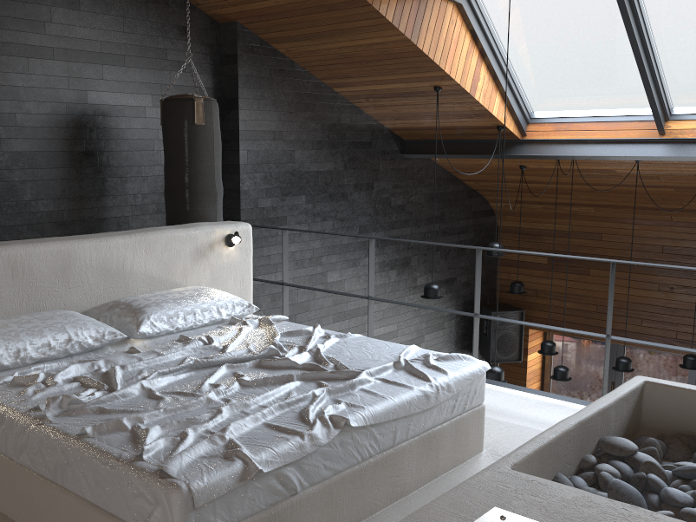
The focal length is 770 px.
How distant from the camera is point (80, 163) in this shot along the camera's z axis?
564 centimetres

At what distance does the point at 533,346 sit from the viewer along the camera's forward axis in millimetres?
10388

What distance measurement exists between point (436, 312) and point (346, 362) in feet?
19.6

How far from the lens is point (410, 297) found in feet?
29.2

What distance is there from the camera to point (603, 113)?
7.20 meters

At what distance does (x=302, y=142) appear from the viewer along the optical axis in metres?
7.24

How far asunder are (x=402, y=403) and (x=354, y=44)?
4.11 meters

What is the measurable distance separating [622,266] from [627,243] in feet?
0.95

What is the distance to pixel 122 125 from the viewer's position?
19.4ft

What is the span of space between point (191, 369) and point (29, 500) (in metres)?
0.86

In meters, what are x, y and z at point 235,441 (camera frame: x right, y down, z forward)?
(-0.37, 0.59, 2.48)

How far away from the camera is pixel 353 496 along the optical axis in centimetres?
280

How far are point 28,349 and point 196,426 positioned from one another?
1.18 metres

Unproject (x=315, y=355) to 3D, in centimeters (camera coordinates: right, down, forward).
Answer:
(-15, 44, 353)

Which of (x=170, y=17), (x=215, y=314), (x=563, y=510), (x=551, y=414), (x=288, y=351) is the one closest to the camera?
(x=563, y=510)

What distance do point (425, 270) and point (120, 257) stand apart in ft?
17.4

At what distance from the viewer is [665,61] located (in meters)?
6.42

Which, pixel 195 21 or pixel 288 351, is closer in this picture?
pixel 288 351

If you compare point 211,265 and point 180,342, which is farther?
point 211,265

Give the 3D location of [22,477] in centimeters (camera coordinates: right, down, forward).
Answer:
(-119, 79, 274)

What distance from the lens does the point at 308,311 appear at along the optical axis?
7.53m

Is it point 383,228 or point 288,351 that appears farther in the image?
point 383,228

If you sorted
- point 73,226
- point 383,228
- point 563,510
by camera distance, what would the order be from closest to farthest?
point 563,510, point 73,226, point 383,228
